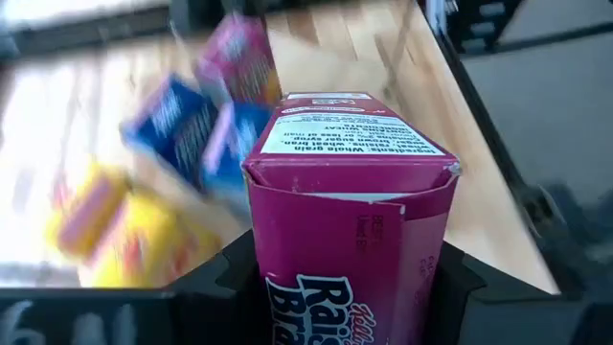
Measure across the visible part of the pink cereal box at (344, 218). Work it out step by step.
Real size: about 4.1 cm
Opposite edges: (253, 218), (446, 218)
Apparent size = 446 - 253 = 193 px
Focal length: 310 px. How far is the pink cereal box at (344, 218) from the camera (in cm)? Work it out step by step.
Depth = focal length * real size / apparent size = 310 * 4.1 / 193 = 6.6 cm
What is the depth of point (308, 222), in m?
0.061
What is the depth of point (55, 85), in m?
0.516
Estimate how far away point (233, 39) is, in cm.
29.1
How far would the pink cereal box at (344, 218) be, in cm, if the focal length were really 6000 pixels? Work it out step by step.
Depth = focal length * real size / apparent size = 6000 * 4.1 / 193 = 127.5 cm
